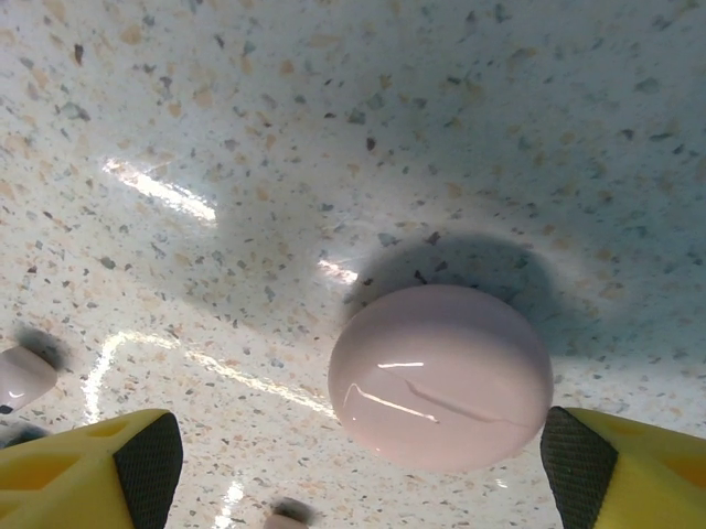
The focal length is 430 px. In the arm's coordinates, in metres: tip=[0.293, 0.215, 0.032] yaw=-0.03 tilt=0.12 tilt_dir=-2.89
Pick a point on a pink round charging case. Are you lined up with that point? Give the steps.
Pink round charging case: at (441, 376)
Spot straight below the gripper: (361, 424)
Gap right in the picture ≈ 0.017 m
Gap up in the picture ≈ 0.015 m
Picture right, in the arm's axes = (cos(yaw), sin(yaw)) = (cos(-0.03), sin(-0.03)) = (1.000, -0.030)
Picture up, in the arm's axes = (-sin(yaw), cos(yaw)) = (0.030, 1.000)
Move = gap right × picture right + gap up × picture up = 0.017 × (1.000, -0.030) + 0.015 × (0.030, 1.000) = (0.017, 0.014) m
Target = tip + move = (0.293, 0.215) + (0.017, 0.014) = (0.310, 0.229) m
Distance to move = √(0.017² + 0.014²) = 0.022 m
Lined up (within 0.02 m)? 0.022 ≥ 0.02, so no
